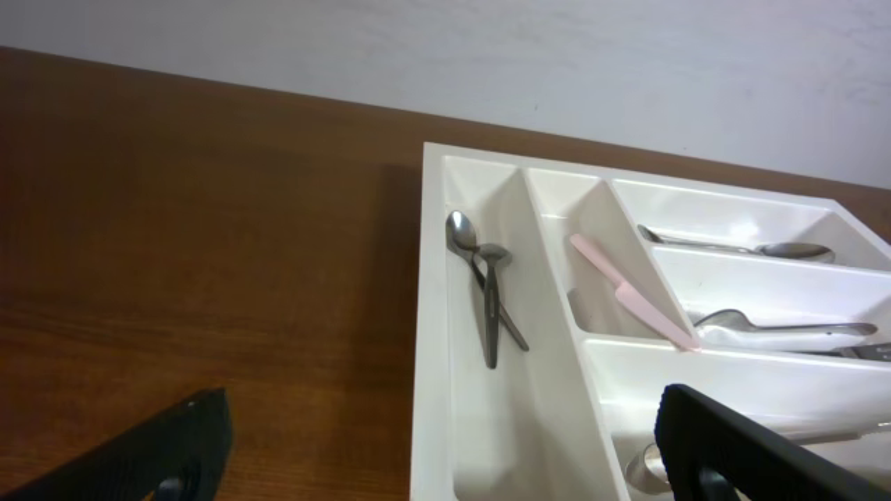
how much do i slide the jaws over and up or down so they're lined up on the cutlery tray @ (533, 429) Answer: right by 5.2 cm / down by 14.2 cm
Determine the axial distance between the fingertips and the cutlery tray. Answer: roughly 12.4 cm
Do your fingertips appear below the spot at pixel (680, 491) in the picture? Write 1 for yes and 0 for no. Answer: 0
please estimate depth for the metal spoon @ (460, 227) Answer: roughly 38.7 cm
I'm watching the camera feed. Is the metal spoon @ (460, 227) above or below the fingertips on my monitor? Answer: above
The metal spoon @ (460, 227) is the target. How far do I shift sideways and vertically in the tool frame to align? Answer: right by 1.1 cm / down by 8.0 cm
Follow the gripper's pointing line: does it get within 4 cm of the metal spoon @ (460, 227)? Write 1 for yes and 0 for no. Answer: 0
